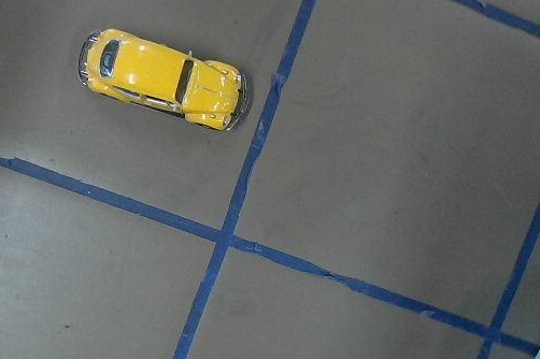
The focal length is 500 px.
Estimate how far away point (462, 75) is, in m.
0.394
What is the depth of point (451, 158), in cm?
40.0
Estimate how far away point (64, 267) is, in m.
0.398
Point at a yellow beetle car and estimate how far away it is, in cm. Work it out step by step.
Position in the image: (125, 68)
Opposite edges: (80, 53), (247, 105)
Span in pixels = sqrt((247 - 80)**2 + (105 - 53)**2) = 175 px
Actual span ~ 13.5 cm
Distance from the camera = focal length * actual span / span in pixels = 500 * 13.5 / 175 = 38.6 cm
